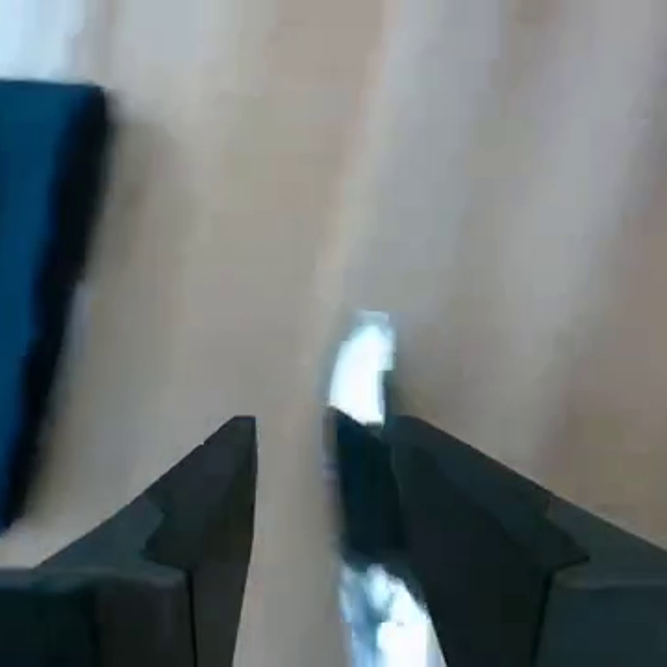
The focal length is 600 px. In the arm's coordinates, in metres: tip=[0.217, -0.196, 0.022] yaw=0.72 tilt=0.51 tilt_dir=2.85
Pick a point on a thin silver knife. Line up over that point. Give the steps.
Thin silver knife: pixel (360, 378)
Going straight down, the gripper lands at: (352, 430)
Offset right in the image ≈ 0.003 m
Offset up in the image ≈ 0.012 m
Image right, in the arm's axes = (cos(yaw), sin(yaw)) = (cos(0.72), sin(0.72)) = (0.752, 0.659)
Image up, in the arm's axes = (-sin(yaw), cos(yaw)) = (-0.659, 0.752)
Move = offset right × image right + offset up × image up = 0.003 × (0.752, 0.659) + 0.012 × (-0.659, 0.752) = (-0.006, 0.011) m
New position = tip + move = (0.217, -0.196) + (-0.006, 0.011) = (0.211, -0.185) m
Distance to move = √((-0.006)² + 0.011²) = 0.013 m
Already lined up (within 0.02 m)? 0.013 < 0.02, so yes
